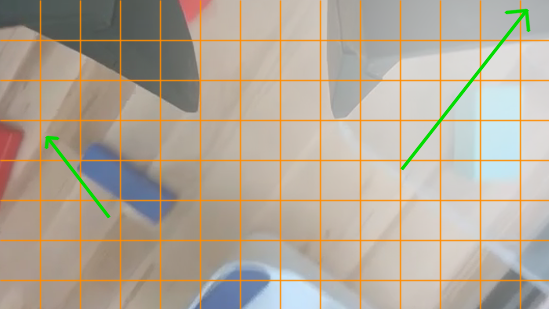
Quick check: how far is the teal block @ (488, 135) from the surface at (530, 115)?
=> Approximately 0.061 m.
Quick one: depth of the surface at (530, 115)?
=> Approximately 0.247 m.
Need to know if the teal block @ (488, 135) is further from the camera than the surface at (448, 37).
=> Yes.
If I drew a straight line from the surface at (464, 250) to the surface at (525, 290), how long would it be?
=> Approximately 0.046 m.
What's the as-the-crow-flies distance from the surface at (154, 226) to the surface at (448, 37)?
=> Approximately 0.270 m.
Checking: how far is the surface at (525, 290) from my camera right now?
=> Approximately 0.245 m.
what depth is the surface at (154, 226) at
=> Approximately 0.271 m.
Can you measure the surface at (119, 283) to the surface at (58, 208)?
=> Approximately 0.080 m.
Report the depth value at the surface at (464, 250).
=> Approximately 0.261 m.
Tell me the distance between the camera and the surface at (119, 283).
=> Approximately 0.278 m.
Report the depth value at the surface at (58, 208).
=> Approximately 0.273 m.
